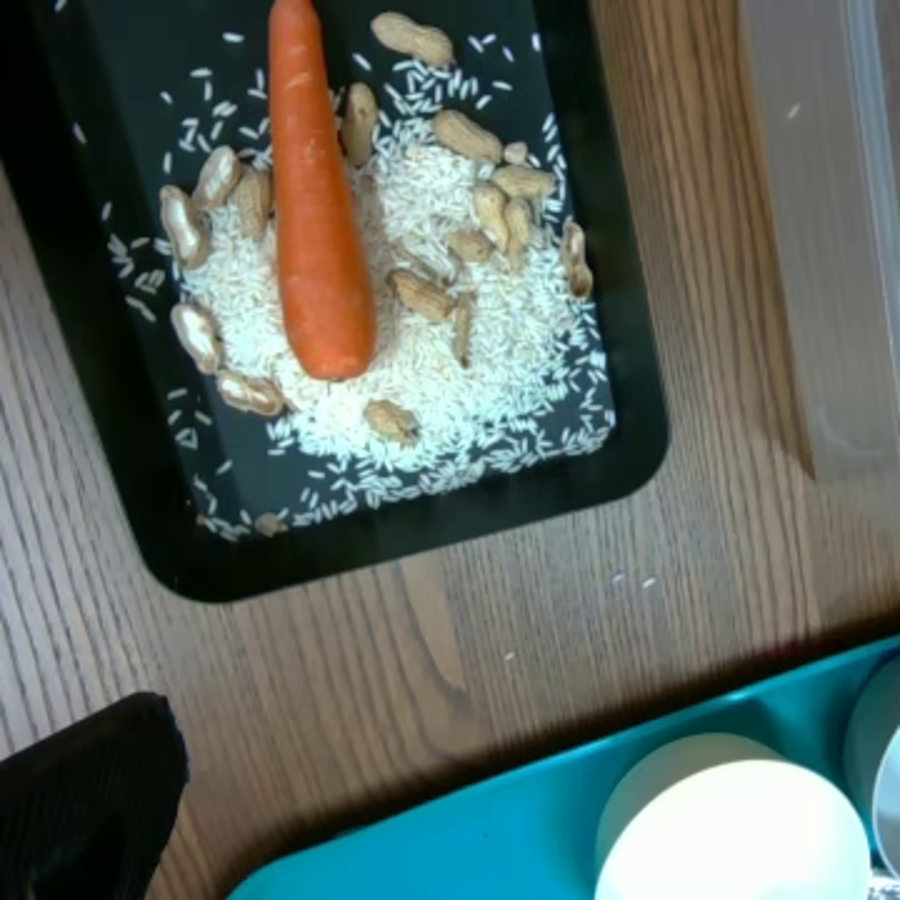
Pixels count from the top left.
<question>In the camera image, which side of the carrot seen at (326, 283), right or left, is the one nearer the gripper?
A: right B: left</question>
<answer>A</answer>
<question>If a marble started at the black tray seen at (48, 88) and rolled straight toward the right edge of the photo, would it cross the photo's centre line?
A: yes B: no</question>
<answer>A</answer>
<question>To blur out the part of the black tray seen at (48, 88) for privacy, which half of the image should I blur, right or left?
A: left B: right</question>
<answer>A</answer>
